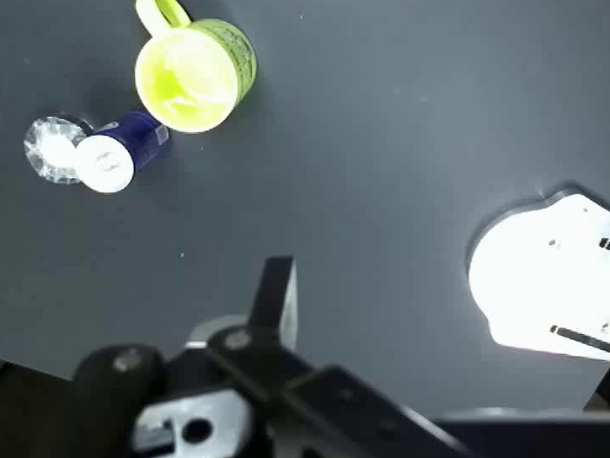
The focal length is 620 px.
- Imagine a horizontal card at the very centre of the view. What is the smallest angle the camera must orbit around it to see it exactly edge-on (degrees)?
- ~65°
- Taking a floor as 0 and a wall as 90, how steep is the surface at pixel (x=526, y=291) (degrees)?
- ~0°
